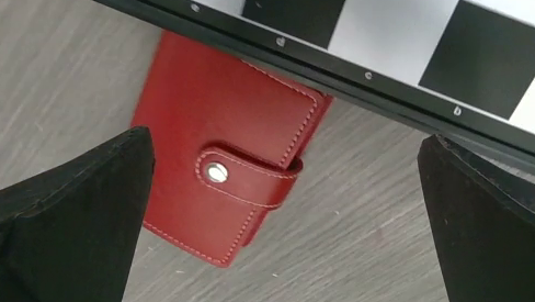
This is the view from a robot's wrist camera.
Question for the scene: gripper goes 60 mm ahead in its facing direction — is the red wallet at pixel (232, 119) still beyond it?
(a) Yes
(b) No

(b) No

In the photo, does the red wallet at pixel (232, 119) appear to the left of the hand?
(a) Yes
(b) No

(a) Yes

